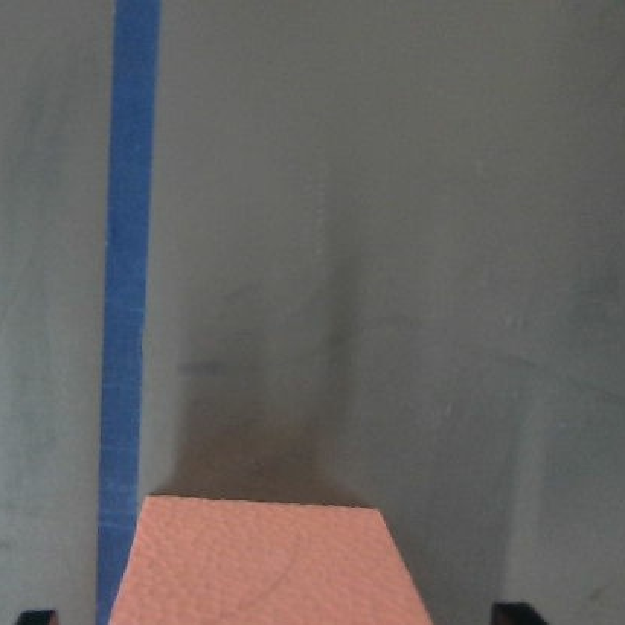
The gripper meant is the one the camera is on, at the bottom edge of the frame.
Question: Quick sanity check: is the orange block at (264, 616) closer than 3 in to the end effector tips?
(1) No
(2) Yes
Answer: (2)

